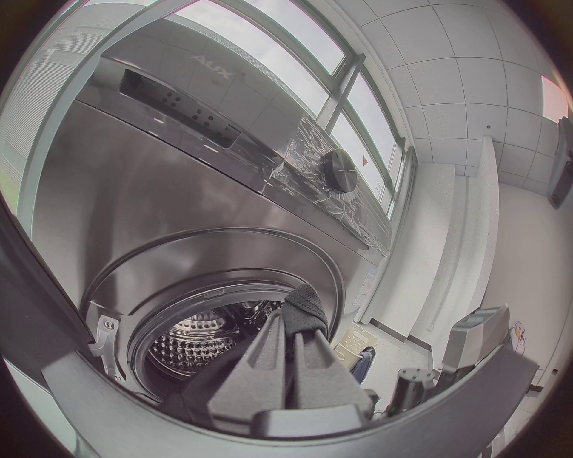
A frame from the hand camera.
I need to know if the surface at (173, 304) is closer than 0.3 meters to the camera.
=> Yes.
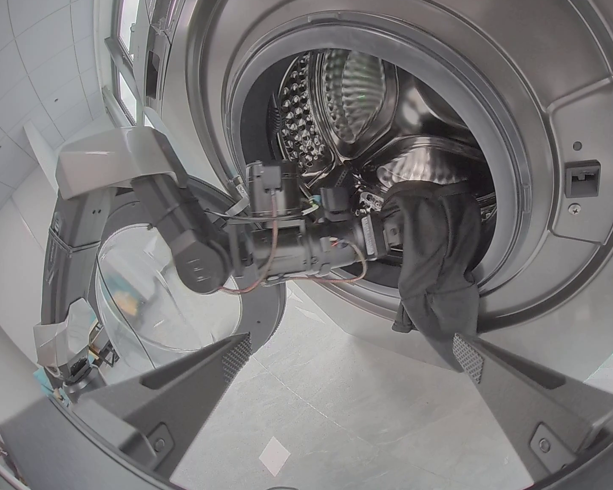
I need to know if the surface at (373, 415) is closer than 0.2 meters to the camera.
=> No.
